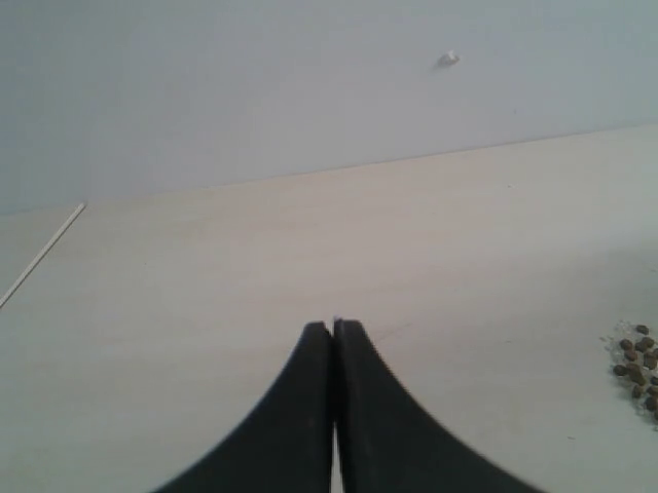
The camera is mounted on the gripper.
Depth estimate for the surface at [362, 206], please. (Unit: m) About 0.604 m from the camera.
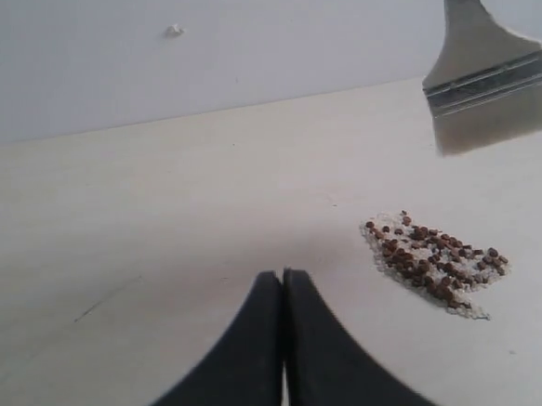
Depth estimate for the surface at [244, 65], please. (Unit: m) About 0.714 m from the camera.
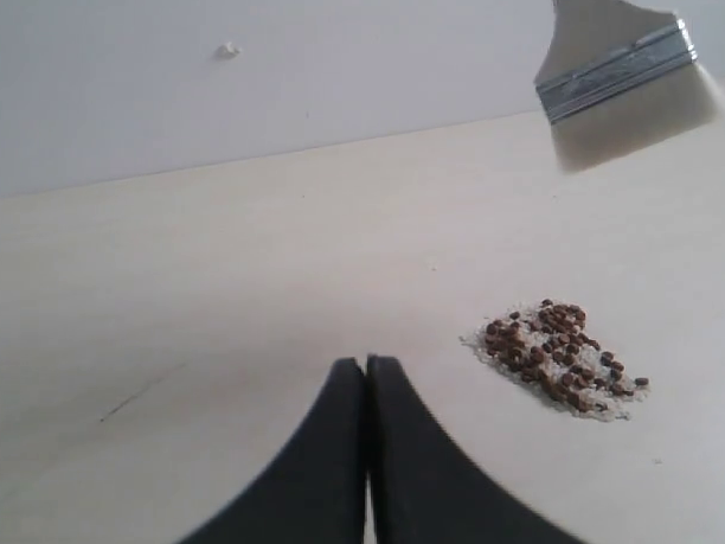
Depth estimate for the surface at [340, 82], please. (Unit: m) About 0.716 m from the camera.
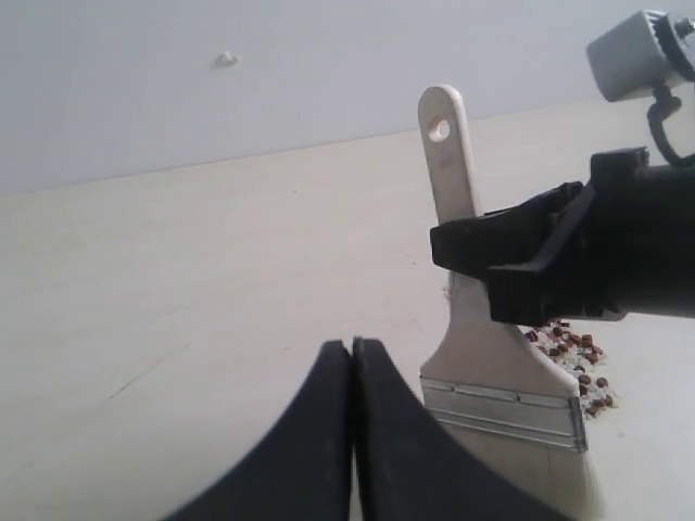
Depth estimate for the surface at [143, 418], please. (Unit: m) About 0.345 m from the camera.
